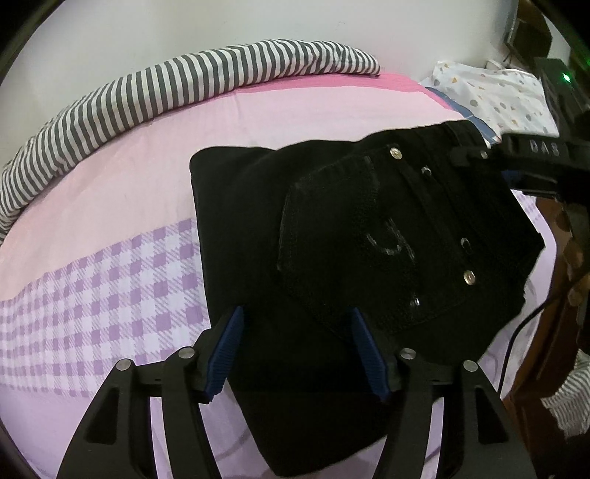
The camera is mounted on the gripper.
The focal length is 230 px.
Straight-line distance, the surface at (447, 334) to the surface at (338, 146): 15.1 centimetres.
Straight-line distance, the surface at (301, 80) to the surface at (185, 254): 38.2 centimetres.
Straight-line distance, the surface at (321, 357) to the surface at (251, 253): 6.7 centimetres.
